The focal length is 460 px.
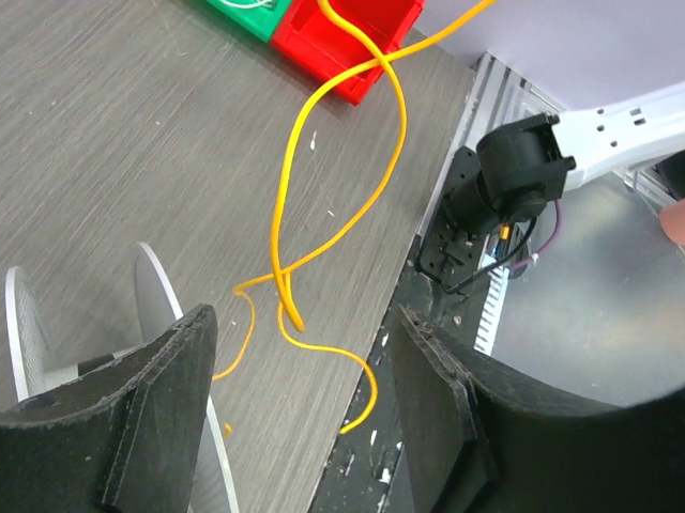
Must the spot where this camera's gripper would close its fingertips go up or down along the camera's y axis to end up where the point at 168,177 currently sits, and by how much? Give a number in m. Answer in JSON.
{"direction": "up", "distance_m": 0.093}

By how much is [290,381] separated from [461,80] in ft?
1.628

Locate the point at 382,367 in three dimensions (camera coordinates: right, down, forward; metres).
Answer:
(0.038, 0.107, 0.449)

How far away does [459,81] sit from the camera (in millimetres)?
667

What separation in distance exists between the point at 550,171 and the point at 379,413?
270 millimetres

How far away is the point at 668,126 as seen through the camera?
41.3cm

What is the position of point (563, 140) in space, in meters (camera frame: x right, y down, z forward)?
(0.201, -0.106, 0.432)

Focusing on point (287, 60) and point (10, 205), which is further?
point (287, 60)

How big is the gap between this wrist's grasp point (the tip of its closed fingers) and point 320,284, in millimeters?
305

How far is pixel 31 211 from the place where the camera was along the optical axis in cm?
36.5

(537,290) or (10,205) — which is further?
(537,290)

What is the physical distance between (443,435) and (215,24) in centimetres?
55.0

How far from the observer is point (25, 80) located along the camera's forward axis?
40.1 centimetres

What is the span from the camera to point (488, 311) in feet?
1.728

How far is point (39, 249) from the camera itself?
14.07 inches

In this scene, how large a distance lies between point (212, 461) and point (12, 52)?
42.7 cm

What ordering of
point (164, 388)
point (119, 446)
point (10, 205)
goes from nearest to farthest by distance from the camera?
point (119, 446)
point (164, 388)
point (10, 205)

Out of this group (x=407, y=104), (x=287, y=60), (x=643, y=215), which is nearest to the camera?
(x=287, y=60)

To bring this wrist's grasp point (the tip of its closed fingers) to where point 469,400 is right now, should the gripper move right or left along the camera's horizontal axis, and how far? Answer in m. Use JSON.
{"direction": "right", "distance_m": 0.032}

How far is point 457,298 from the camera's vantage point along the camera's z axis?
0.513 m

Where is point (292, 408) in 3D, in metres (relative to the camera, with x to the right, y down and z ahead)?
(-0.044, 0.132, 0.398)

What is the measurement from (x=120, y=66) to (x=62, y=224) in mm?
180

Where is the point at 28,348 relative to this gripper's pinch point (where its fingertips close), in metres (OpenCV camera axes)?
(-0.120, 0.020, 0.036)

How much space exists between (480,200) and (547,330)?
0.604ft

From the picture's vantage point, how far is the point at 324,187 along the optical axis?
0.498 metres

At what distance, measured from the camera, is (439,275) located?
0.509 metres
